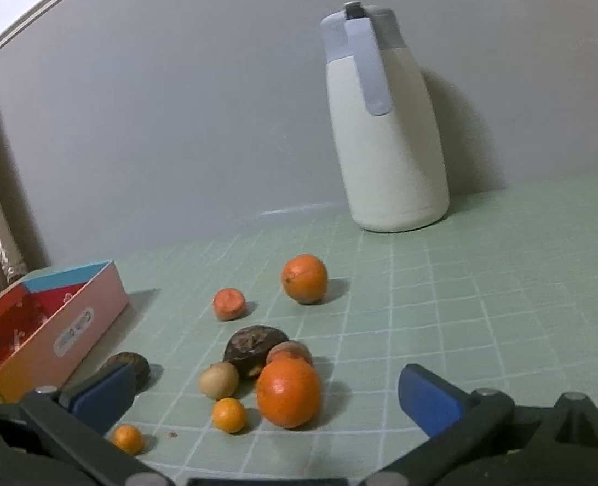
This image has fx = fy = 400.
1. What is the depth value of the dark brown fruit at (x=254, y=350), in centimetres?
26.9 centimetres
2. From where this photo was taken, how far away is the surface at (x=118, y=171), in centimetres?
69.5 centimetres
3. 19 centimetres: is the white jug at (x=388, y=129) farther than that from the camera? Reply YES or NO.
YES
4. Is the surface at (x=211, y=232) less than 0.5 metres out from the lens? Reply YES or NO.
NO
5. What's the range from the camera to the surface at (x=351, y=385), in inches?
9.7 inches
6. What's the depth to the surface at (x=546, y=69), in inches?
18.4 inches
